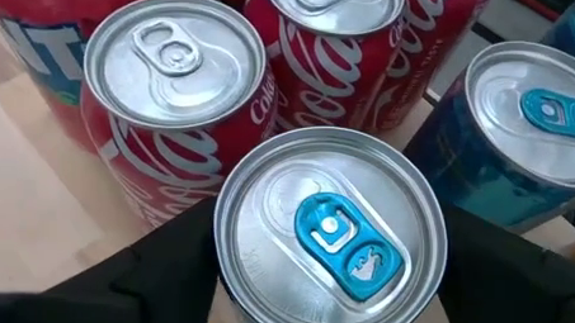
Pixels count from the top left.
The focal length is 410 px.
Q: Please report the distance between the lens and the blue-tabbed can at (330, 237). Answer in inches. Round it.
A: 4 inches.
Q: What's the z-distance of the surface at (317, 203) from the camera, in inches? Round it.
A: 4 inches.
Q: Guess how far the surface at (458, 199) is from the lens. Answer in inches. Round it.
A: 5 inches.
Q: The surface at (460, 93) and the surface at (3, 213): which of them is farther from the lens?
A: The surface at (3, 213).
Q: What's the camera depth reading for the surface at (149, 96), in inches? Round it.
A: 5 inches.
